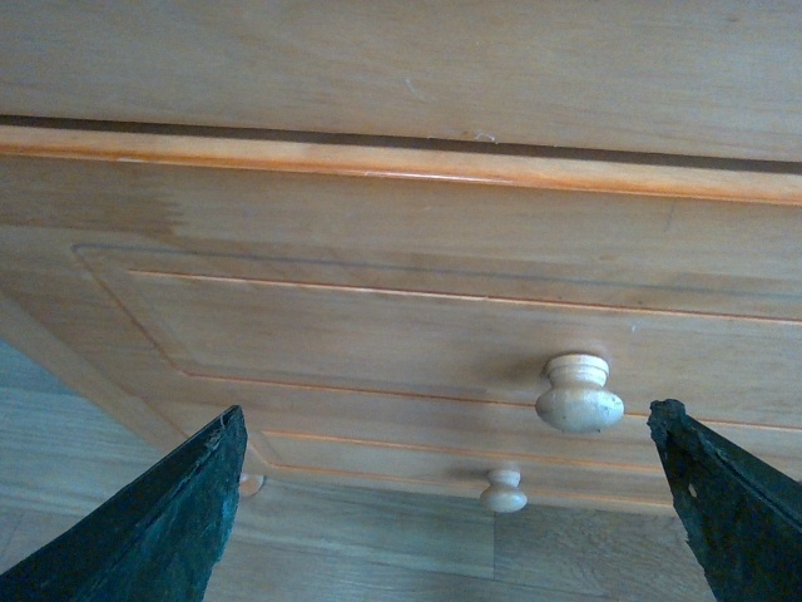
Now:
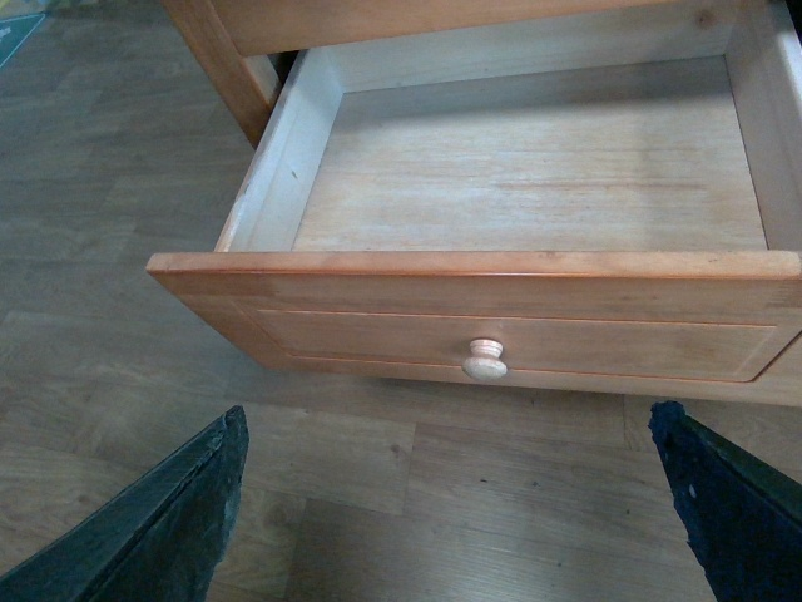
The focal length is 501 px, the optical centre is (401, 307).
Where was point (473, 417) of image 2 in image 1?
out of view
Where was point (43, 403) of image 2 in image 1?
out of view
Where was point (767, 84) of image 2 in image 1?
out of view
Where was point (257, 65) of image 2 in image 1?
out of view
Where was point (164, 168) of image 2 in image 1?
out of view
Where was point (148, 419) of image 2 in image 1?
out of view
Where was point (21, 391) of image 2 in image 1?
out of view
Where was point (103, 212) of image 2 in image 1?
out of view
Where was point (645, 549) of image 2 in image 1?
out of view
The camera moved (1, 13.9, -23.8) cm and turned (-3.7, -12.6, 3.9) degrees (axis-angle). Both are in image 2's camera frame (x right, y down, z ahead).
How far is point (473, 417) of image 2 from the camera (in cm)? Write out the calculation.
Match in image 1: out of view, so can't triangulate
Depth: about 61.1 cm
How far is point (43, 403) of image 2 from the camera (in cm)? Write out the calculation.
Match in image 1: out of view, so can't triangulate
Depth: about 79.2 cm
